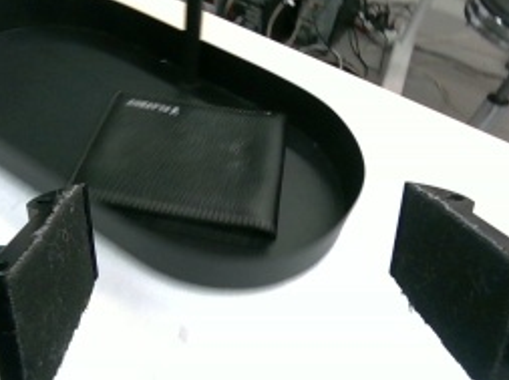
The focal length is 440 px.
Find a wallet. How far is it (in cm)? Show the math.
Pixel: (196, 165)
Endpoints: (84, 153), (280, 177)
Size in pixels = sqrt((280 - 84)^2 + (177 - 153)^2) = 197 px
Physical size: about 11.1 cm
Depth = focal length * physical size / size in pixels = 440 * 11.1 / 197 = 24.8 cm
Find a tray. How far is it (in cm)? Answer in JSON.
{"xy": [304, 252], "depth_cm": 20.5}
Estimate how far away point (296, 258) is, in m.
0.21
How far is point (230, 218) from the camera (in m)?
0.22
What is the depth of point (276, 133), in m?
0.27
